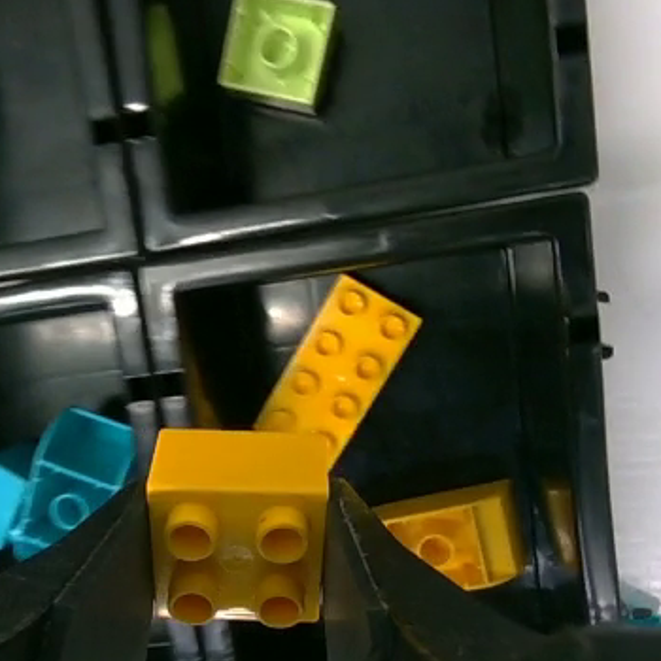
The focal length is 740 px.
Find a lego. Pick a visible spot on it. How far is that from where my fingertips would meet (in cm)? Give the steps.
Where the fingertips would meet: at (238, 498), depth ≈ 14.9 cm
Lego: at (237, 497), depth ≈ 13.3 cm
Ahead = object depth − fingertip depth = 13.3 − 14.9 = -1.6 cm
Right of the fingertips ≈ 0.0 cm
Down from the fingertips ≈ -0.2 cm
Total distance = √(ahead² + right² + down²) = √((-1.6)² + 0.0² + (-0.2)²) = 1.6 cm
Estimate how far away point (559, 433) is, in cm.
20.8
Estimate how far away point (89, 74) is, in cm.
19.9
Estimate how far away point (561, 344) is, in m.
0.193
